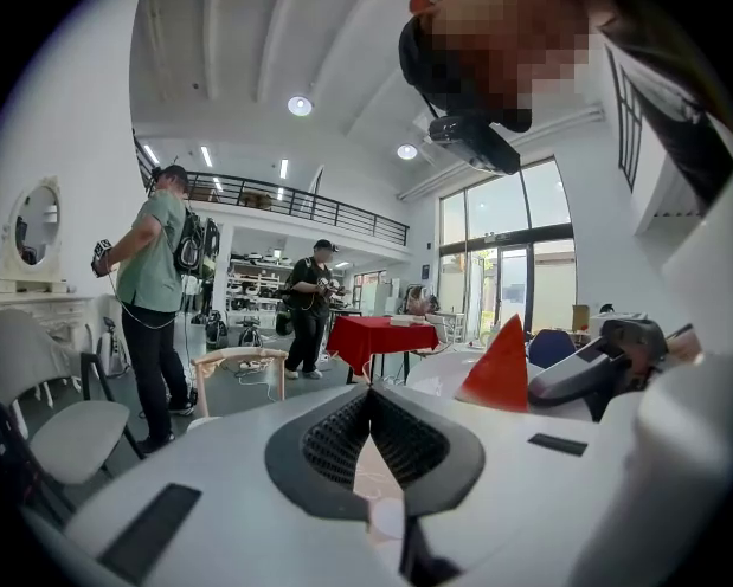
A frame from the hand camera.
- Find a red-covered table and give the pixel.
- (383, 334)
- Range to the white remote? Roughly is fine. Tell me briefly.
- I can't find the white remote in this picture.
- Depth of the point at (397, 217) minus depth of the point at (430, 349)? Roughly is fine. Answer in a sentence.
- The depth offset of the point at (397, 217) relative to the point at (430, 349) is 4.4 m.
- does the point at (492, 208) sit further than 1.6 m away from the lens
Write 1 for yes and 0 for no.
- 1
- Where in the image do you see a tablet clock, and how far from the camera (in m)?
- I don't see any tablet clock in this image.
